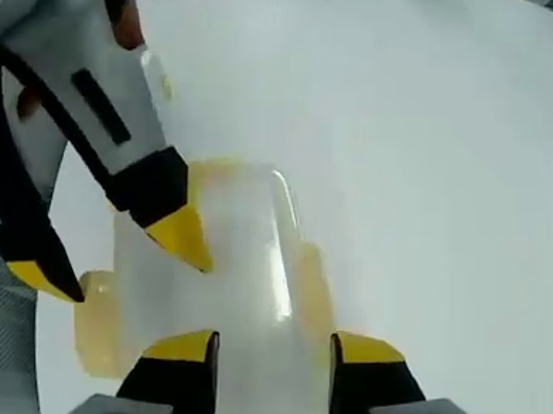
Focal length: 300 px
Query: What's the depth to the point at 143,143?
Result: 3.3 in.
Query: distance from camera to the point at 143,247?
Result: Somewhere near 9.2 in.
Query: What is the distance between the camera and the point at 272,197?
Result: Roughly 9.6 in from the viewpoint.
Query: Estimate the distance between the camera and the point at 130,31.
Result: About 3.2 in.
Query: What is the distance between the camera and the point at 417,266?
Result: Close to 8.3 in.
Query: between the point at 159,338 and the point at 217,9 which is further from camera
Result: the point at 217,9
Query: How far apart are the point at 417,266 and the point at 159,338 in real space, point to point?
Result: Roughly 8.2 in.
